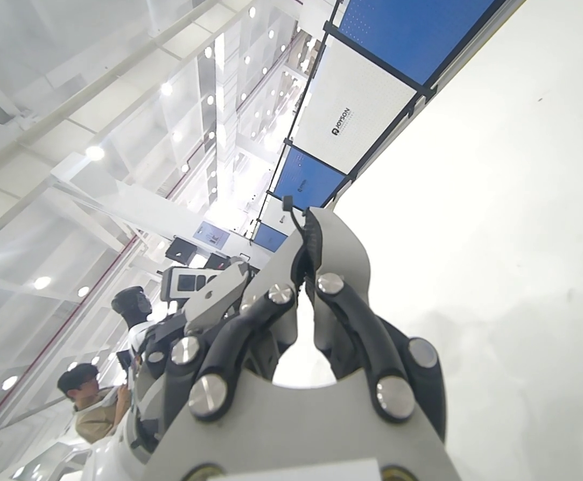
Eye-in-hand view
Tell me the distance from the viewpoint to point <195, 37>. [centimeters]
599.8 cm.

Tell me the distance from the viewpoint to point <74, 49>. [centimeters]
530.0 cm.

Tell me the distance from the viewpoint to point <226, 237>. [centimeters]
546.6 cm.

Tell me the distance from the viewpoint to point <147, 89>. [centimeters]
570.0 cm.

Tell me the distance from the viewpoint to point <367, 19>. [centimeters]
172.2 cm.

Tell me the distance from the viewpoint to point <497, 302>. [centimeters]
14.9 cm.

